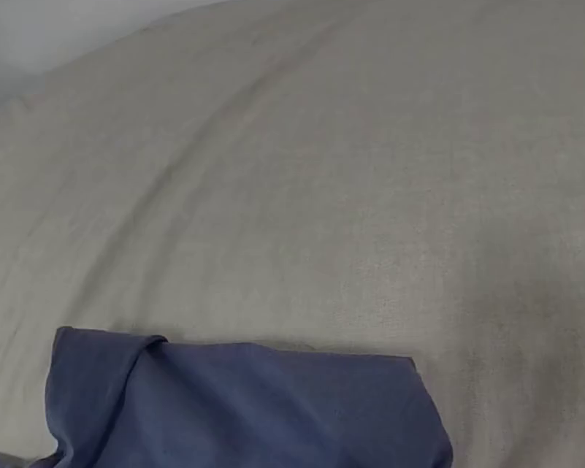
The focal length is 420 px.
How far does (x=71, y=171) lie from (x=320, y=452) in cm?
39.5

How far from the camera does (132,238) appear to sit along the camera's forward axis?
0.928ft

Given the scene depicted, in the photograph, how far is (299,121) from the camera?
31.0 centimetres

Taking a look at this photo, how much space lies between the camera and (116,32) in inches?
36.83

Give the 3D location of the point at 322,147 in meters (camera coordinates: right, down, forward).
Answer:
(0.018, -0.058, 0.277)

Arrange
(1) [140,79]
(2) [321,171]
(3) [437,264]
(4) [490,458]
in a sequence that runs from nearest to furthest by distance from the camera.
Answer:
1. (4) [490,458]
2. (3) [437,264]
3. (2) [321,171]
4. (1) [140,79]

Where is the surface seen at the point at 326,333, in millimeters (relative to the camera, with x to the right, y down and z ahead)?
(14, 44, 183)

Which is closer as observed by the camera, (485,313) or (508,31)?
(485,313)

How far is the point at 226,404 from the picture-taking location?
146mm

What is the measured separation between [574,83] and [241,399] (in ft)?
1.023

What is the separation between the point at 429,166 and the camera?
23.3 cm

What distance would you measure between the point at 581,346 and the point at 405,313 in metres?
0.078

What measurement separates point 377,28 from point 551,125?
0.812 feet

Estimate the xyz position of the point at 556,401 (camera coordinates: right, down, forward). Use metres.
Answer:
(0.098, 0.062, 0.124)

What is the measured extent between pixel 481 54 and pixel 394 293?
257 millimetres

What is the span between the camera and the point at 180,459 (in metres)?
0.136

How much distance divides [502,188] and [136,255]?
0.227m

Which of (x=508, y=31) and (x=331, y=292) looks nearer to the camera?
(x=331, y=292)

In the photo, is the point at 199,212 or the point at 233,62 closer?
the point at 199,212

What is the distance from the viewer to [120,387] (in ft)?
0.522

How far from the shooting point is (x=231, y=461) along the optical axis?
13.1cm

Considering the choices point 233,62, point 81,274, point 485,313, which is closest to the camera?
point 485,313

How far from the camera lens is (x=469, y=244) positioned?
0.187 meters
